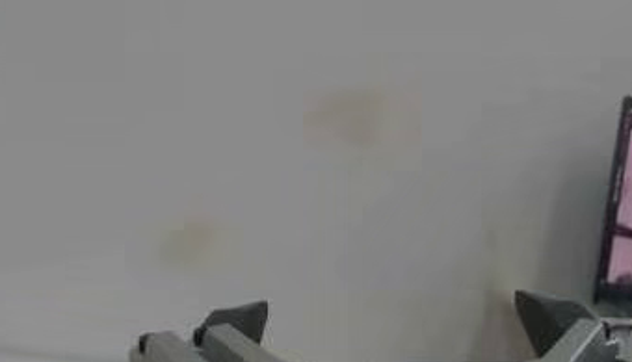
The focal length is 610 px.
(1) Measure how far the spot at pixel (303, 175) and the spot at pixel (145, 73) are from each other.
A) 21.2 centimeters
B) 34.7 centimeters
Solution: A) 21.2 centimeters
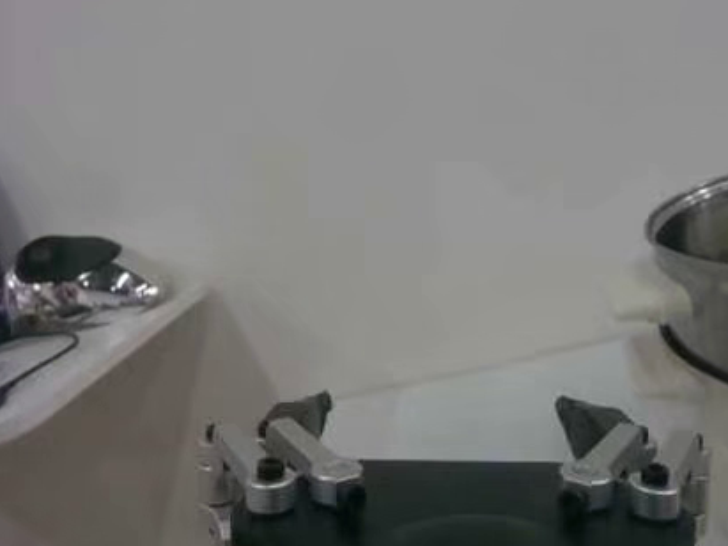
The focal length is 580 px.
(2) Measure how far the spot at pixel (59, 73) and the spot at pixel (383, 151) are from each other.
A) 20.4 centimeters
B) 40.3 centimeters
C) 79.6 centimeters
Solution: B) 40.3 centimeters
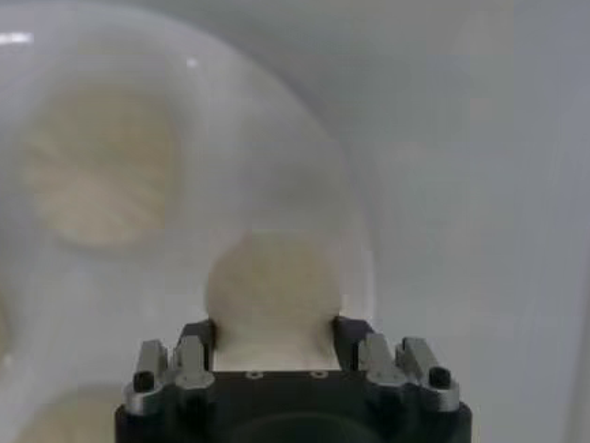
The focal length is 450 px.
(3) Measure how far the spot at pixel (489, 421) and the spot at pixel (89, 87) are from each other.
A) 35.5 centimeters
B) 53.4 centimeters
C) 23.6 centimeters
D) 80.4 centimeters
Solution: A) 35.5 centimeters
